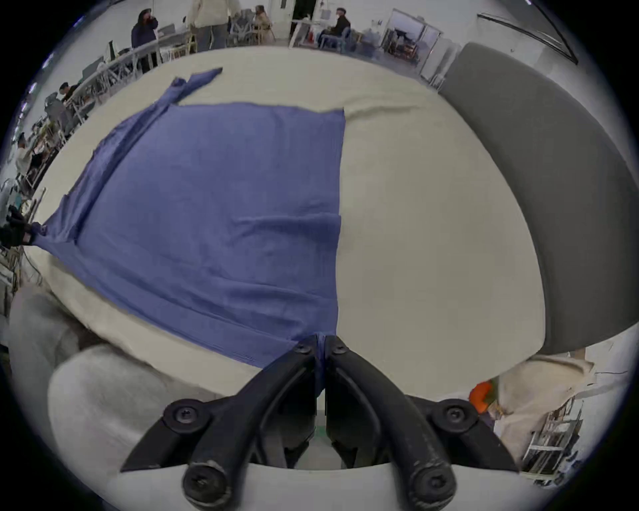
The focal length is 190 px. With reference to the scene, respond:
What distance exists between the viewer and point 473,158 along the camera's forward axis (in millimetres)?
411

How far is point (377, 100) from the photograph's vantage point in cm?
38.8

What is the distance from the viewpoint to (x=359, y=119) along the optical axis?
0.348 m

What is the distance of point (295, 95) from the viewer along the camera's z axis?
0.343 m

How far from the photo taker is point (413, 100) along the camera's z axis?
46.6 cm

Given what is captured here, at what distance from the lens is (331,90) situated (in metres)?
0.367

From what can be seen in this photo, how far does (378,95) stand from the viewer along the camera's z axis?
1.332ft

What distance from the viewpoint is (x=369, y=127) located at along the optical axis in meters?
0.346
